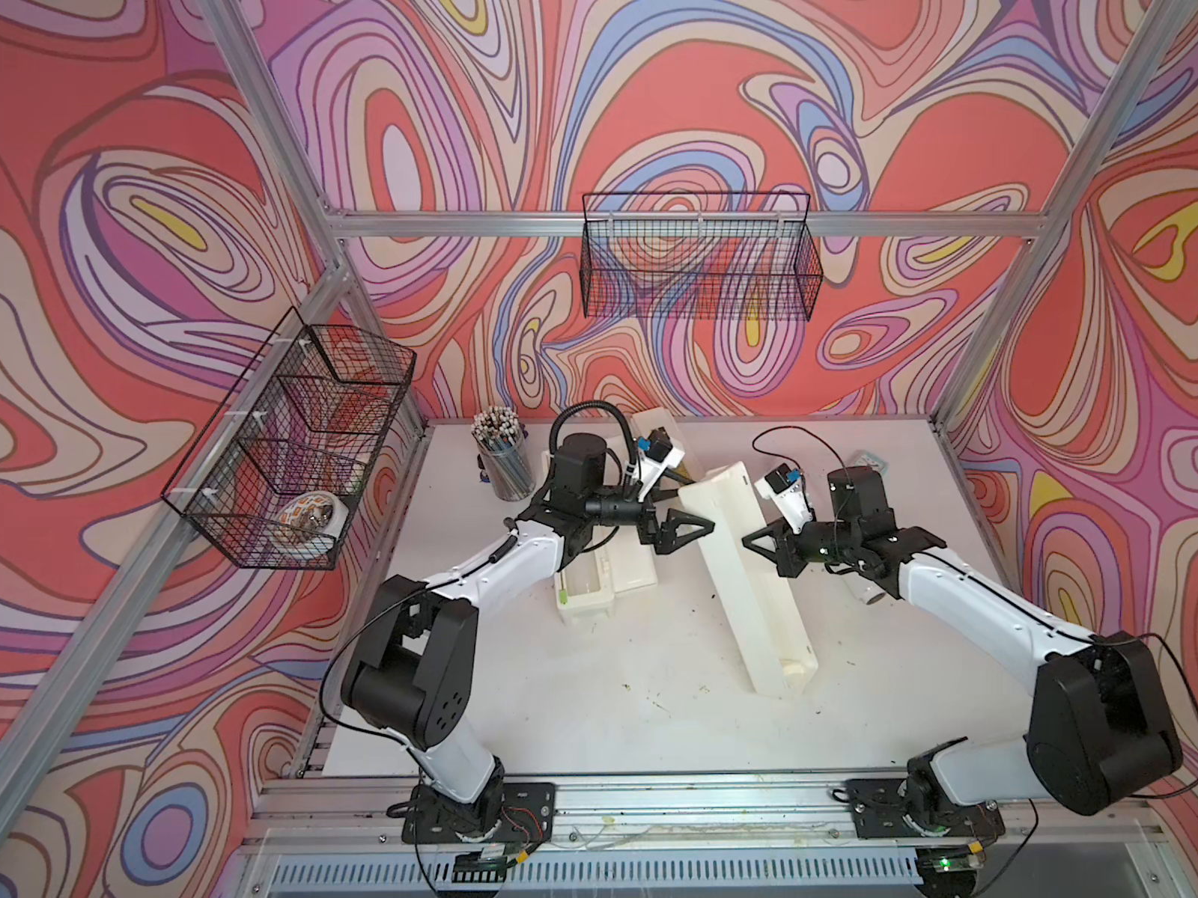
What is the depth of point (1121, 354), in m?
0.782
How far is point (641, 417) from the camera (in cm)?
121.4
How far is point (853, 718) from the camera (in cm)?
84.1
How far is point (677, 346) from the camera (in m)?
1.126
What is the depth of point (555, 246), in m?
0.966
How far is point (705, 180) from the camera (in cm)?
88.7
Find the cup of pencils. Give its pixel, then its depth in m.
(499, 434), 0.954 m
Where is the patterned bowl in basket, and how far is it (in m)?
(323, 512), 0.741 m
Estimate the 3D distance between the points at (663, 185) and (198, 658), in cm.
92.9
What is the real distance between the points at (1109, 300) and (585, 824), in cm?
105.4
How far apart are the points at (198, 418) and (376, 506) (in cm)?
45.8
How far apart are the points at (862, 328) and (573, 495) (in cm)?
72.9
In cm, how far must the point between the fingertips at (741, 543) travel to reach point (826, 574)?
13.6
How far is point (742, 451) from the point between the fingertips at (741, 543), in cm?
16.6
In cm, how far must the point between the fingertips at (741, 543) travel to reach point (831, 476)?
19.2
